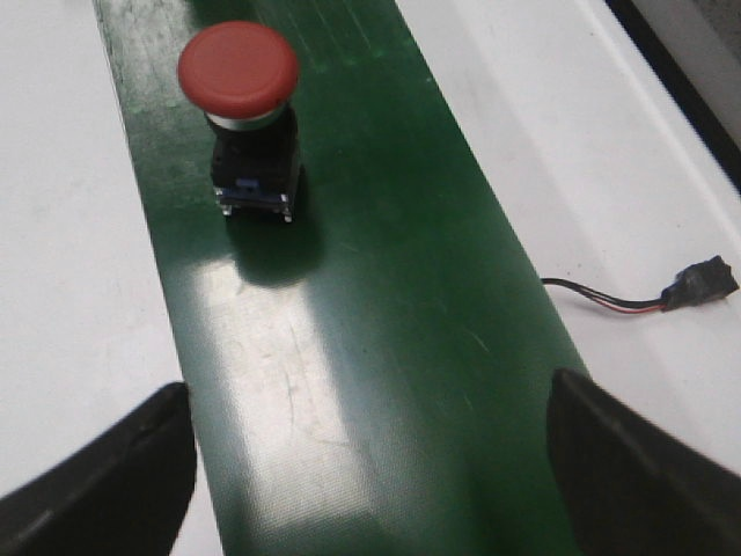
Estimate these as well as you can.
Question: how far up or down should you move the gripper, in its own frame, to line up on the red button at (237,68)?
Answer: 6.5cm up

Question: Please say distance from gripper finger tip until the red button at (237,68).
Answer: about 12.2cm

